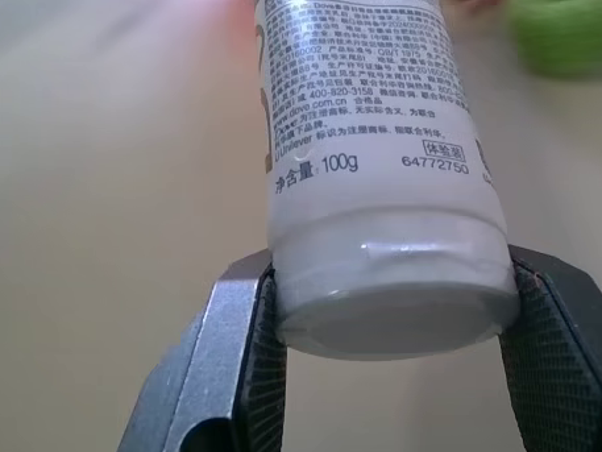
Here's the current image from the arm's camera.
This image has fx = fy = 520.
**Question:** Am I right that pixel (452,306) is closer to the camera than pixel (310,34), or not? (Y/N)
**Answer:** Y

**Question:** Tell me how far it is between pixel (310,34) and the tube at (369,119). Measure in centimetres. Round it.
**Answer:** 3 cm

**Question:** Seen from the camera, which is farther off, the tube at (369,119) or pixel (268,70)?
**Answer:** Pixel (268,70)

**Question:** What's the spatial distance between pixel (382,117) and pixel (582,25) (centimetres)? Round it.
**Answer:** 13 cm

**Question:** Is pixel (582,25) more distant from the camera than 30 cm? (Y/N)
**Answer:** N

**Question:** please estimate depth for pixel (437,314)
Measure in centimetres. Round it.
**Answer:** 8 cm

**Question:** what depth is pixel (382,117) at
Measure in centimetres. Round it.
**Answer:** 9 cm

